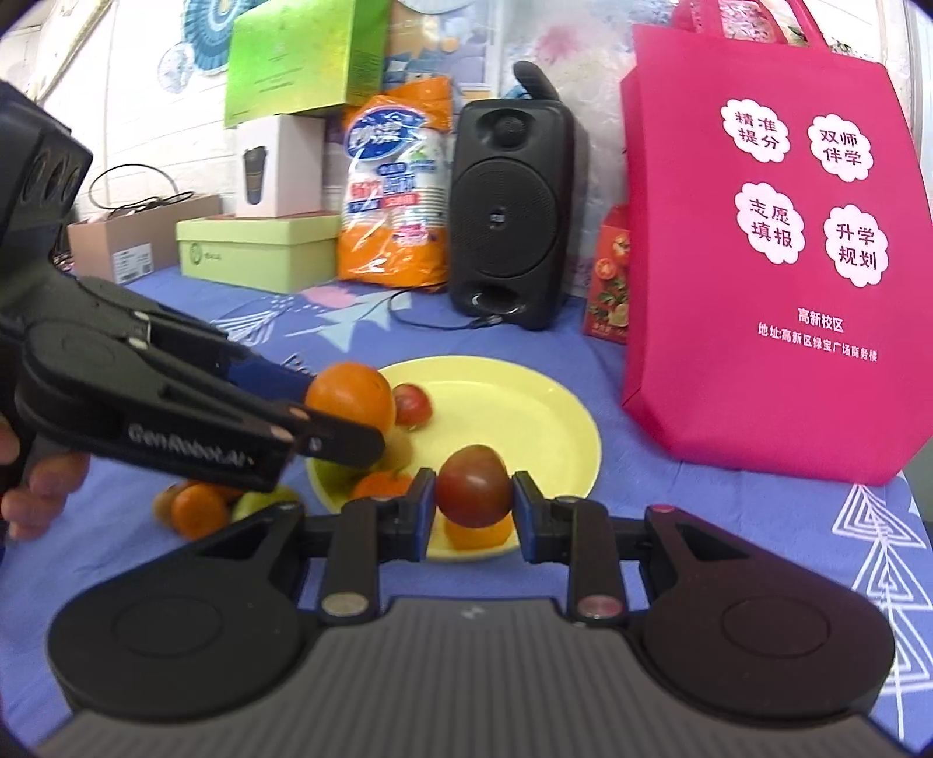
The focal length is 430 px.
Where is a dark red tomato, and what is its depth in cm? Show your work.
Location: (474, 485)
Edges: (473, 445), (473, 527)
Apparent span = 527 - 445 = 82 px
Real span ~ 2.6 cm
Distance from the camera = focal length * real span / apparent span = 430 * 2.6 / 82 = 13.6 cm
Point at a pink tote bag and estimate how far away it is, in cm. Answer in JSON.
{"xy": [782, 272], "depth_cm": 25.6}
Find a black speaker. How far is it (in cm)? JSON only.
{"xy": [519, 154], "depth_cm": 36.3}
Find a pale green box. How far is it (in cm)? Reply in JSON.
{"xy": [260, 253], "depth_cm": 48.7}
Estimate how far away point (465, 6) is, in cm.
40.1
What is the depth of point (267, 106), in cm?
47.5
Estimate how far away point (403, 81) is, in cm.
48.3
